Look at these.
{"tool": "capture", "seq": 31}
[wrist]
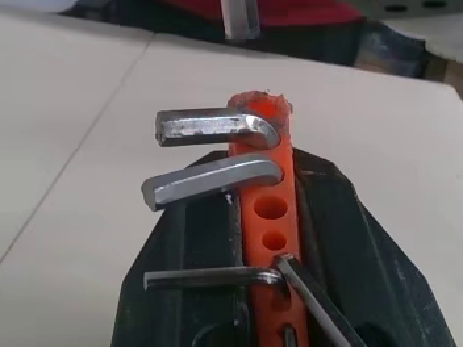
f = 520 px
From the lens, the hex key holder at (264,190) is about 75 mm away.
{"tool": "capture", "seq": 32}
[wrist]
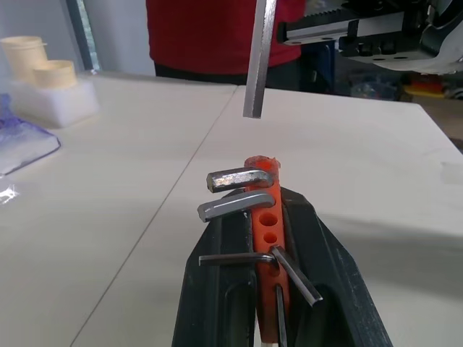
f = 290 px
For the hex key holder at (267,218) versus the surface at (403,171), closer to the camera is the hex key holder at (267,218).
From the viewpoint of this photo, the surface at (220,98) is 579 mm away.
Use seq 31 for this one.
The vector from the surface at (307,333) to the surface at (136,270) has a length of 23 mm.
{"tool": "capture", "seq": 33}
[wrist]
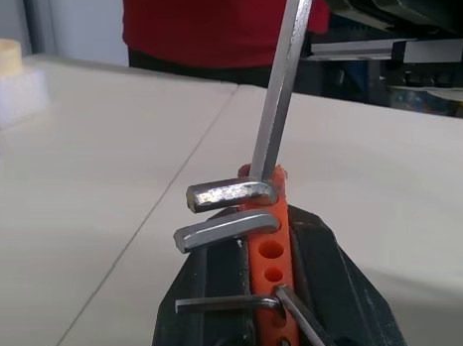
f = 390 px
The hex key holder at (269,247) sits 73 mm from the camera.
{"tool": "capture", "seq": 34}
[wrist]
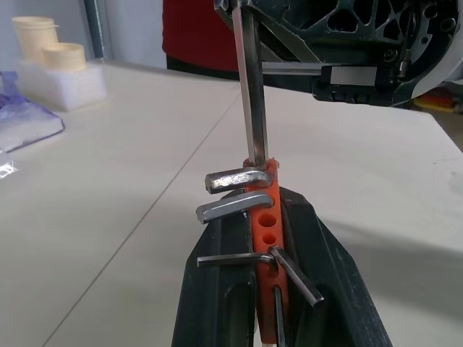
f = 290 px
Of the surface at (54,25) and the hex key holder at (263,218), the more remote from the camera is the surface at (54,25).
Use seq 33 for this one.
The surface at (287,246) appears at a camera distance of 72 mm.
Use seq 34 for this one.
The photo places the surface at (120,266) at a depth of 227 mm.
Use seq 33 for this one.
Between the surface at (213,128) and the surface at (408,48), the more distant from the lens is the surface at (213,128).
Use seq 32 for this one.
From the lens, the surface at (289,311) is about 64 mm away.
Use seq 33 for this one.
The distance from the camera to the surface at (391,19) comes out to 110 mm.
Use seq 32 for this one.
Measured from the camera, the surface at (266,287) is 65 mm away.
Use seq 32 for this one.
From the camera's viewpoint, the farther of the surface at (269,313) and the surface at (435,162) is the surface at (435,162).
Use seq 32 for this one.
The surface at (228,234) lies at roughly 69 mm from the camera.
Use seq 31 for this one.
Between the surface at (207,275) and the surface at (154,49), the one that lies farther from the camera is the surface at (154,49).
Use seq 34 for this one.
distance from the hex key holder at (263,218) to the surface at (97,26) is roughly 1041 mm
